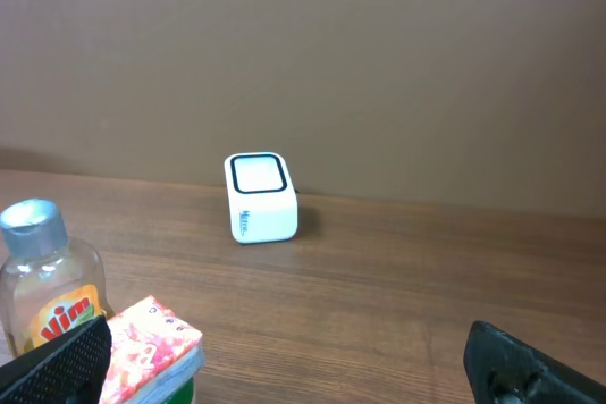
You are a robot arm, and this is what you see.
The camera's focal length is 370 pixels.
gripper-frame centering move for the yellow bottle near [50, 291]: 14.2 centimeters to the left, then 6.7 centimeters down
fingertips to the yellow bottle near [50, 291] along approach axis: 10.3 centimeters
